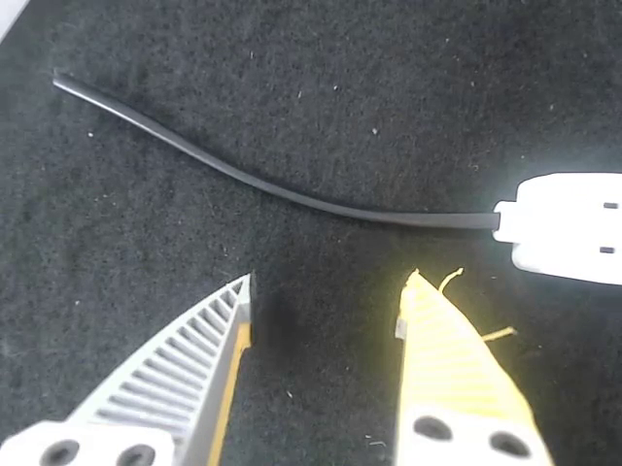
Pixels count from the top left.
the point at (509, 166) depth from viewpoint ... 14 cm
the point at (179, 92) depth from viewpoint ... 13 cm
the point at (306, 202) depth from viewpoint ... 13 cm
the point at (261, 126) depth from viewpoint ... 13 cm
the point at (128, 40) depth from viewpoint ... 13 cm
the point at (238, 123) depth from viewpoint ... 13 cm
